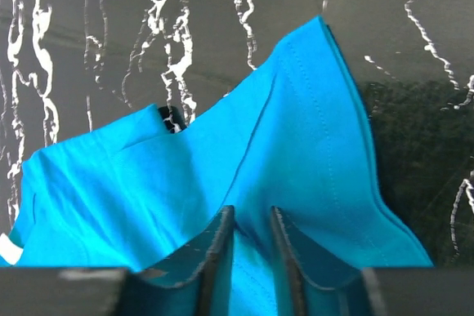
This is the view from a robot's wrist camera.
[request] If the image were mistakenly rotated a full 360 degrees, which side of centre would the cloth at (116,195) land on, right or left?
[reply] left
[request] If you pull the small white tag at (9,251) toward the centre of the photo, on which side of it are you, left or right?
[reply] right
